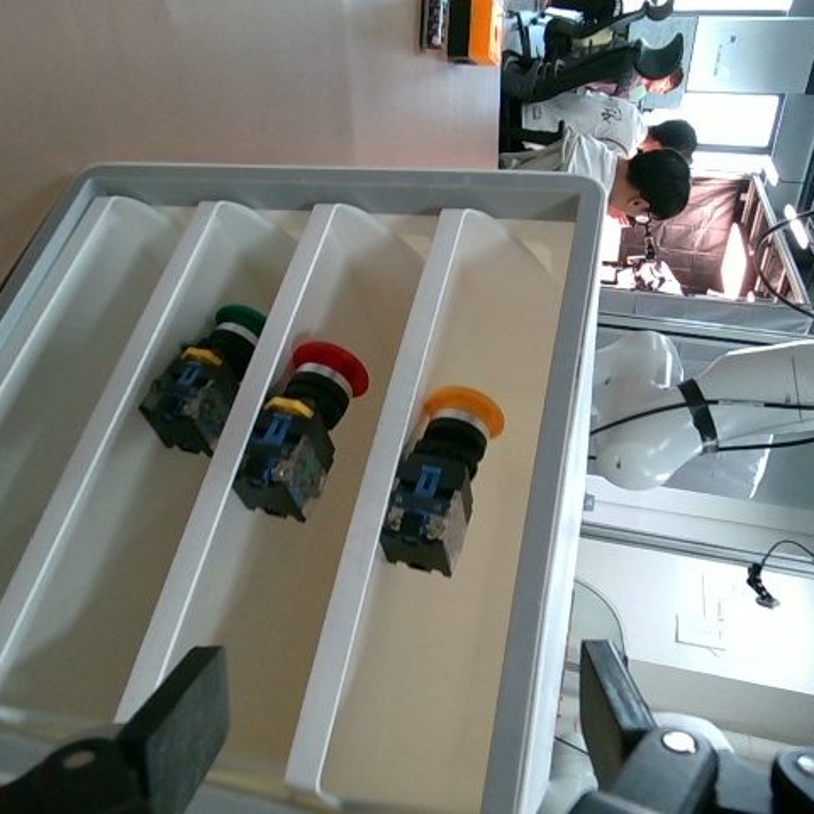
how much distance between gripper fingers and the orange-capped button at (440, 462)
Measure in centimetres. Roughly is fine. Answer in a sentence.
The distance separating the orange-capped button at (440, 462) from the fingertips is 11 centimetres.
